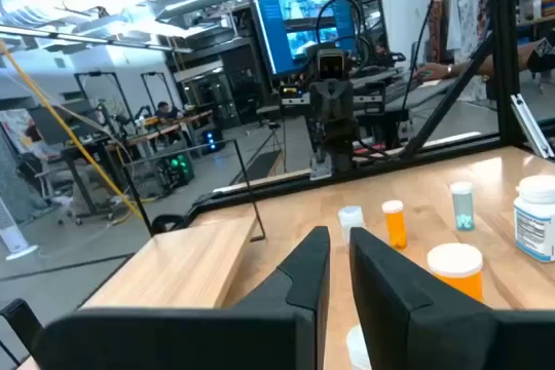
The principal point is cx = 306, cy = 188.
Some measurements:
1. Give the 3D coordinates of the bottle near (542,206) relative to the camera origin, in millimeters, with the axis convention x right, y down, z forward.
(242, 18, 337)
